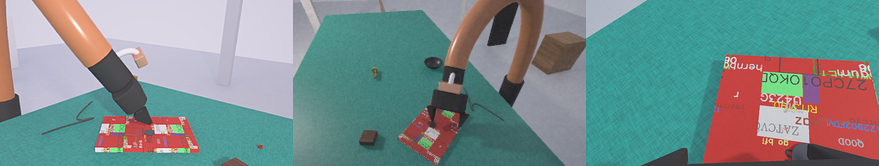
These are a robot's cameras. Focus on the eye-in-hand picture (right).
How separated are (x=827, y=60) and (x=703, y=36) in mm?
154

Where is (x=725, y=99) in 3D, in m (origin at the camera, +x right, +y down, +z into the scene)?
(-0.007, 0.017, 0.173)

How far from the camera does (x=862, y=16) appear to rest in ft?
0.724

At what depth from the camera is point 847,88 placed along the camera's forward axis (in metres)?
0.165

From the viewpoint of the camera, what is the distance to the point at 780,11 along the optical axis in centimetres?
24.2

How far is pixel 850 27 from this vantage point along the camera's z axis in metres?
0.214

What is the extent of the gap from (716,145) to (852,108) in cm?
12.8

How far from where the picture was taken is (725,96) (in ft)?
0.572

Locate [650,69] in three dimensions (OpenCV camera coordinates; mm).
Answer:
(-107, -18, 217)

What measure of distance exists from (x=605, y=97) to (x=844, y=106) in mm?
263

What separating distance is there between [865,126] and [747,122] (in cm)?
10.0

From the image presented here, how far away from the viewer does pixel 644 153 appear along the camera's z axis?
163 mm

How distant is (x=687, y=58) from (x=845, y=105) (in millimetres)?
181

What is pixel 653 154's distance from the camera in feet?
0.533

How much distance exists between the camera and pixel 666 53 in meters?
0.227

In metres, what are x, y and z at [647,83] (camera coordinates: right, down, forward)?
(-0.106, 0.001, 0.206)

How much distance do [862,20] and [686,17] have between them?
0.776 ft

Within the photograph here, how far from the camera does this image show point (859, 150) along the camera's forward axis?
0.452ft
